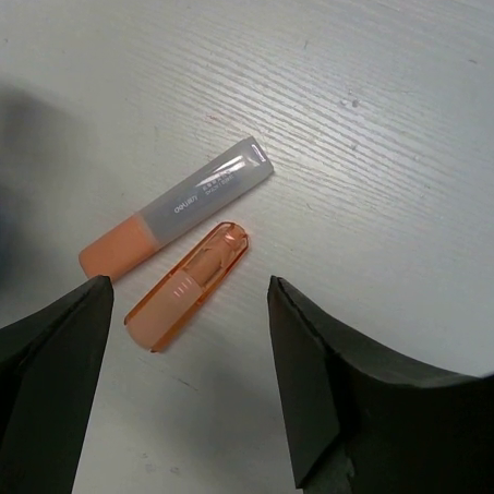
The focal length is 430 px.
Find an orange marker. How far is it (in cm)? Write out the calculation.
Location: (165, 311)
Opposite edges: (136, 341), (242, 229)
Apparent span = sqrt((242 - 136)**2 + (341 - 229)**2) = 154 px
True span ~ 8.4 cm
Distance from the camera = focal length * true span / apparent span = 430 * 8.4 / 154 = 23.5 cm
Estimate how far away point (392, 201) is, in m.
0.216
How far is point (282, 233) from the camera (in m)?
0.228
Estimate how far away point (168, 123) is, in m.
0.241
